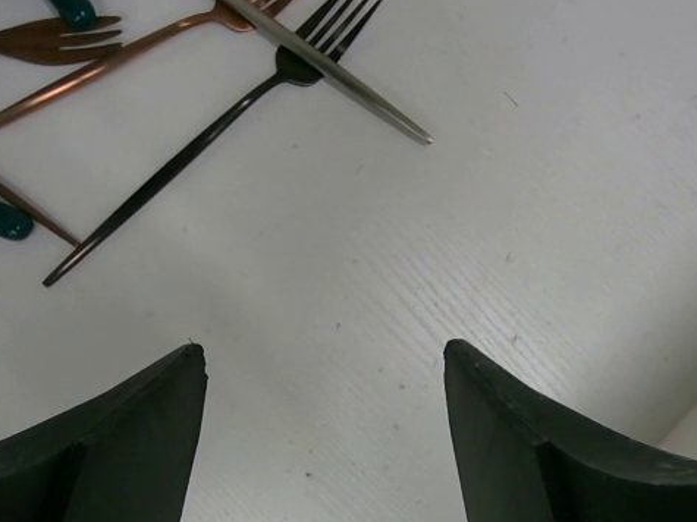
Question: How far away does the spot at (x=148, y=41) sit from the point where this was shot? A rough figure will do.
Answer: 11 inches.

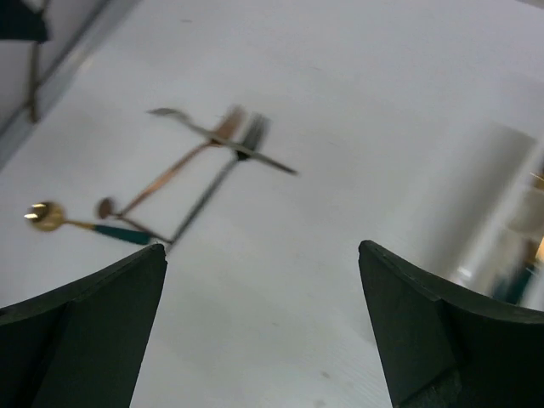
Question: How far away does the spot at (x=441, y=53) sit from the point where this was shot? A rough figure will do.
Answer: 16 inches.

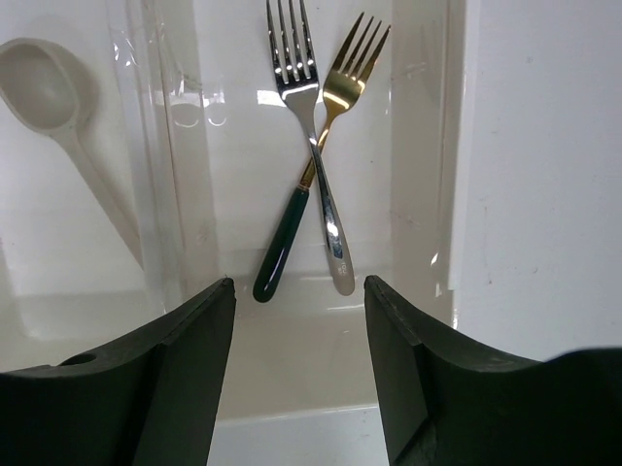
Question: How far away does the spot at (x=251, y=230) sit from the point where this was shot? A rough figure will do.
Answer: 10 inches.

